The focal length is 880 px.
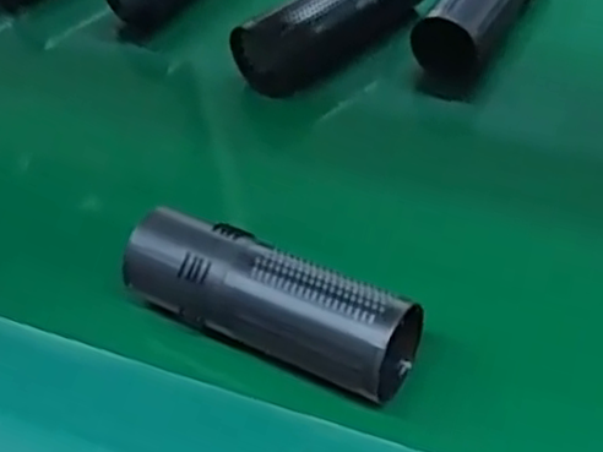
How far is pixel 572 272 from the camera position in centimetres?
64.5

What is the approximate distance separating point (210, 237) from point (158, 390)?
0.284 ft

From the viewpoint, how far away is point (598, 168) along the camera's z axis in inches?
24.84

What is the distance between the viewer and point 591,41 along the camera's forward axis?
2.211 ft

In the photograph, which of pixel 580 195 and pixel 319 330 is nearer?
pixel 319 330

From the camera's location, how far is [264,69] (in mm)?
654

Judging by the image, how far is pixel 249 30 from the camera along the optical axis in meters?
0.642

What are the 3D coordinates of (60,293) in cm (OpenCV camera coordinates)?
(-30.8, 8.5, 116.5)

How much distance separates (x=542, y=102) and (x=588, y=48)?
61 millimetres

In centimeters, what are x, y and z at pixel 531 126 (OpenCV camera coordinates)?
(17.7, -7.6, 65.8)

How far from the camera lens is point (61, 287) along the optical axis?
3.822 ft

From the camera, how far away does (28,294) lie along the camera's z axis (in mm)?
1126

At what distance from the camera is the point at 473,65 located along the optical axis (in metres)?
0.632

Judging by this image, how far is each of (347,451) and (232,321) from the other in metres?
0.092

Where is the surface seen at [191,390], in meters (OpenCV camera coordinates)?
(-0.058, 0.087, 0.481)

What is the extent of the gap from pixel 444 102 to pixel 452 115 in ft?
0.043

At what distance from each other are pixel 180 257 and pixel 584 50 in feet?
1.240

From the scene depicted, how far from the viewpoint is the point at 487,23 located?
0.636 metres

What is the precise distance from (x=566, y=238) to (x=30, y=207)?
28.75 inches
